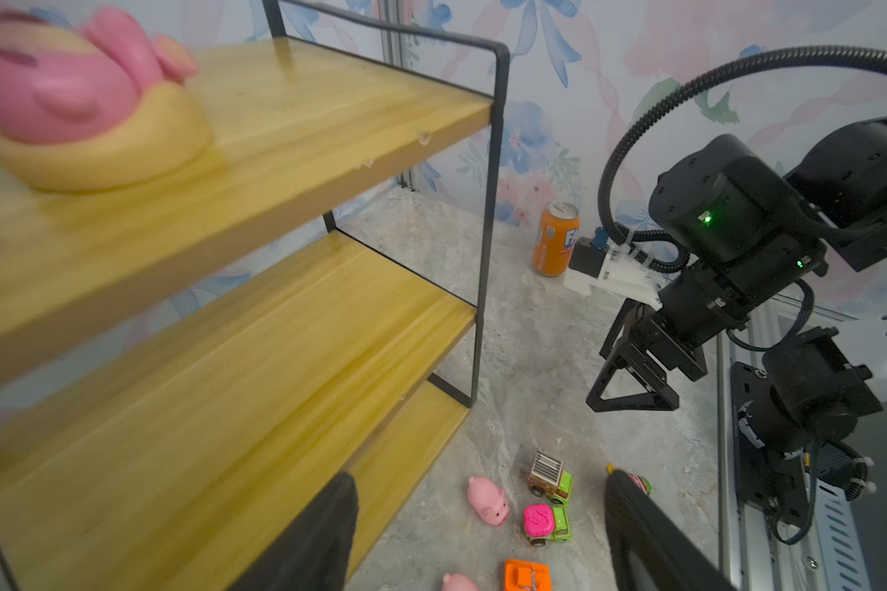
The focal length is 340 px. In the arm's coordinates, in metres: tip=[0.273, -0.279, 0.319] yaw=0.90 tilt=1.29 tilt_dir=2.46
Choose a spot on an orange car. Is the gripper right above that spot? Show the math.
Orange car: pixel (520, 570)
Going straight down, the gripper lands at: (468, 588)
Gap right in the image ≈ 0.050 m
Gap up in the image ≈ 0.033 m
Image right, in the arm's axes = (cos(yaw), sin(yaw)) = (cos(0.90), sin(0.90)) = (0.622, 0.783)
Image up, in the arm's axes = (-sin(yaw), cos(yaw)) = (-0.783, 0.622)
Move = gap right × image right + gap up × image up = 0.050 × (0.622, 0.783) + 0.033 × (-0.783, 0.622) = (0.005, 0.060) m
Target = tip + move = (0.273, -0.279) + (0.005, 0.060) = (0.278, -0.219) m
Distance to move = √(0.005² + 0.060²) = 0.060 m
Lined up (within 0.02 m)? 0.060 ≥ 0.02, so no
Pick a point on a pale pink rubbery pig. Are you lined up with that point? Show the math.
Pale pink rubbery pig: pixel (486, 498)
Going straight down, the gripper lands at: (468, 588)
Gap right in the image ≈ 0.020 m
Gap up in the image ≈ 0.090 m
Image right, in the arm's axes = (cos(yaw), sin(yaw)) = (cos(0.90), sin(0.90)) = (0.622, 0.783)
Image up, in the arm's axes = (-sin(yaw), cos(yaw)) = (-0.783, 0.622)
Move = gap right × image right + gap up × image up = 0.020 × (0.622, 0.783) + 0.090 × (-0.783, 0.622) = (-0.058, 0.072) m
Target = tip + move = (0.273, -0.279) + (-0.058, 0.072) = (0.215, -0.207) m
Distance to move = √((-0.058)² + 0.072²) = 0.092 m
Lined up (within 0.02 m)? 0.092 ≥ 0.02, so no
